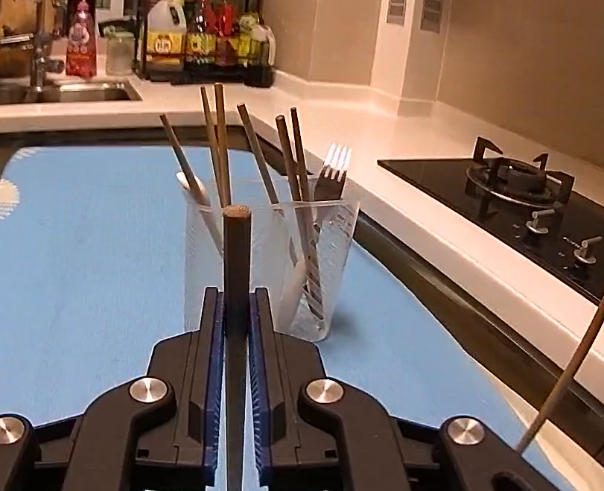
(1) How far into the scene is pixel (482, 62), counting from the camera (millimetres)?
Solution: 1104 mm
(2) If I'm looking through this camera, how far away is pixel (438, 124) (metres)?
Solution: 1.211 m
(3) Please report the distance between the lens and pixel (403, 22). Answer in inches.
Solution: 45.3 in
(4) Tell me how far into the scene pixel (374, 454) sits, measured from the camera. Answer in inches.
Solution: 2.7 in
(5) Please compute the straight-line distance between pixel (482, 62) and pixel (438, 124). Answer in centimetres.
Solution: 21.6 cm
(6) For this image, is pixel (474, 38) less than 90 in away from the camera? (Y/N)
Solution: Y
